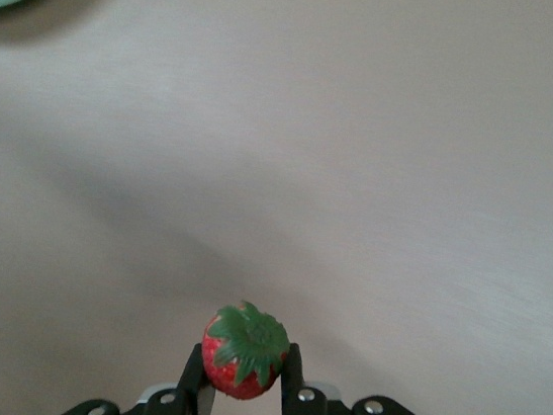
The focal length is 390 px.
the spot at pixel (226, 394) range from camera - 13 centimeters
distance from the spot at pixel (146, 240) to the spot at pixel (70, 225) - 5 centimeters
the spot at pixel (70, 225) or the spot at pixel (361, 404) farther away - The spot at pixel (70, 225)
